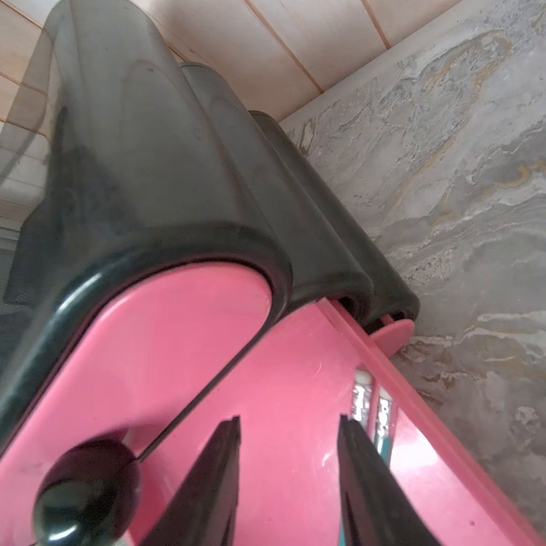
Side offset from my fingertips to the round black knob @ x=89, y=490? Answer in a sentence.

I need to move sideways to line up with the round black knob @ x=89, y=490, and the move is 63 millimetres left.

